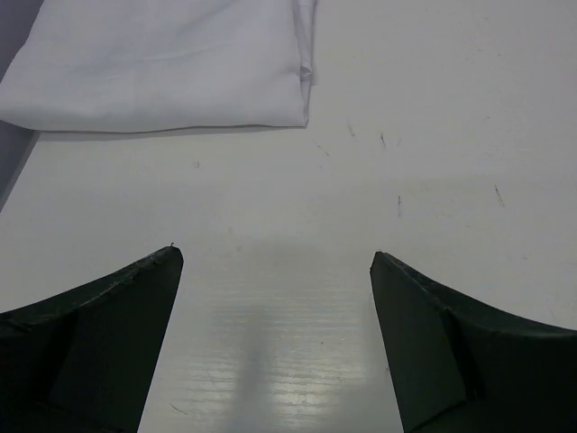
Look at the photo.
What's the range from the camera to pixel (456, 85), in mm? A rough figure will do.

279 mm.

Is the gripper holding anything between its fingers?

No, there is nothing between the fingers.

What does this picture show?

A pale piece of fabric lies at the top left of a smooth, light-coloured surface with a few dark marks, and two black gripper fingers reach in from the bottom corners.

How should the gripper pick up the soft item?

Pinch it gently by an edge.

